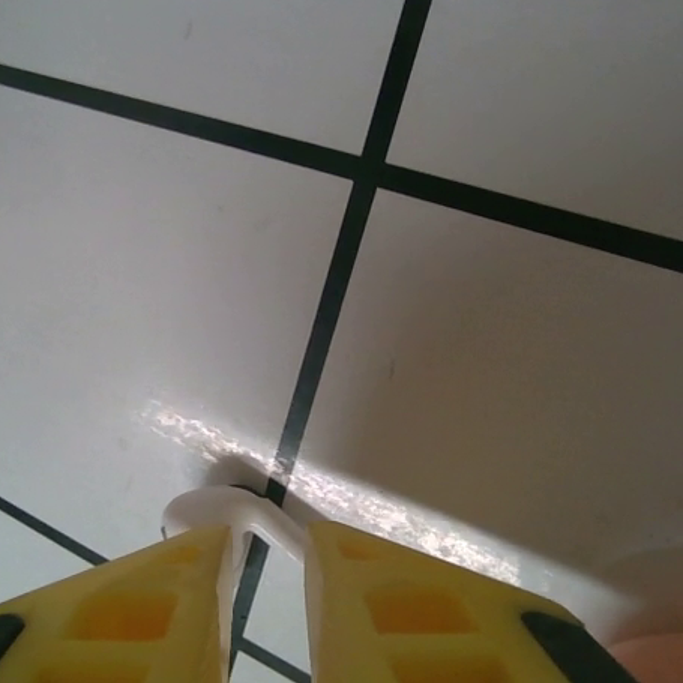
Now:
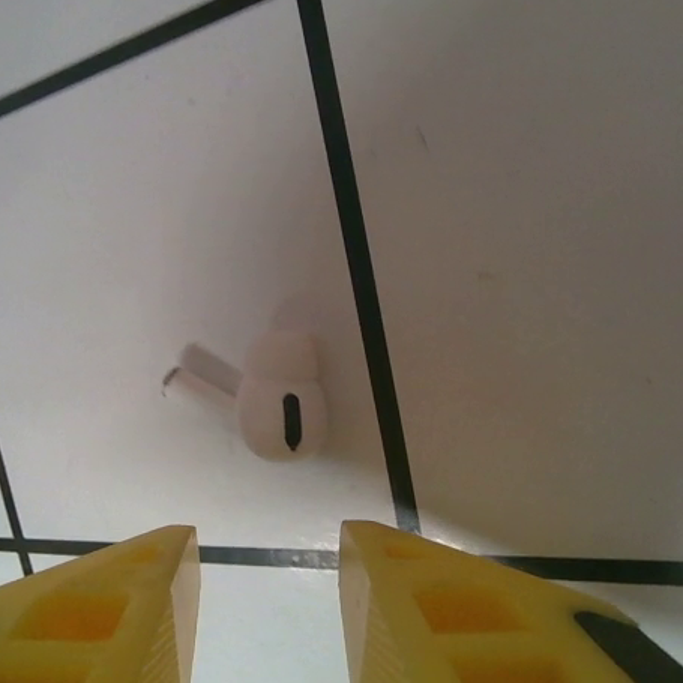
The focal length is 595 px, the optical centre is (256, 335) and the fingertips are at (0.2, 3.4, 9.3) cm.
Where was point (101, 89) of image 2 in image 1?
[142, 137]
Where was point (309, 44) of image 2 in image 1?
[343, 234]
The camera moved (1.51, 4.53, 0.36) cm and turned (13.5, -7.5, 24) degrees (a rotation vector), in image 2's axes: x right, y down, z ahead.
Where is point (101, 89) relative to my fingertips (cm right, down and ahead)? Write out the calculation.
In image 1: (142, 137)
Lens distortion: small
Corrected for the turn = (142, 137) rotated by (-13.5, 7.5, -24) degrees = (184, 326)
Shift in y = 326 − 89 = 237 px
Pixels from centre = 326 − 335 = -9 px
Depth = (focal length × move down − pixels from centre × move ahead) ÷ shift = (595 × 4.53 − (-9) × 0.36) ÷ 237 = (2695.35 − (-3.24)) ÷ 237 = 2698.59 ÷ 237 = 11.4 cm
Right of the camera = (x − centre x) × depth ÷ focal length = (101 − 256) × 11.4 ÷ 595 = -3.0 cm
Down from the camera = (y − centre y) × depth ÷ focal length = (89 − 335) × 11.4 ÷ 595 = -4.7 cm
From the fingertips = (right, down, depth) − fingertips = (-3.0, -4.7, 11.4) − (0.2, 3.4, 9.3) = (-3.2, -8.1, 2.1) cm
Would the fingertips close on that exact spot? no
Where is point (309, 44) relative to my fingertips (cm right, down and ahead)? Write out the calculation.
In image 1: (343, 234)
Lens distortion: small
Corrected for the turn = (343, 234) rotated by (-13.5, 7.5, -24) degrees = (400, 328)
Shift in y = 328 − 44 = 284 px
Pixels from centre = 328 − 335 = -7 px
Depth = (focal length × move down − pixels from centre × move ahead) ÷ shift = (595 × 4.53 − (-7) × 0.36) ÷ 284 = (2695.35 − (-2.52)) ÷ 284 = 2697.87 ÷ 284 = 9.5 cm
Right of the camera = (x − centre x) × depth ÷ focal length = (309 − 256) × 9.5 ÷ 595 = 0.8 cm
Down from the camera = (y − centre y) × depth ÷ focal length = (44 − 335) × 9.5 ÷ 595 = -4.6 cm
From the fingertips = (right, down, depth) − fingertips = (0.8, -4.6, 9.5) − (0.2, 3.4, 9.3) = (0.6, -8.0, 0.2) cm
Would the fingertips close on that exact spot? no
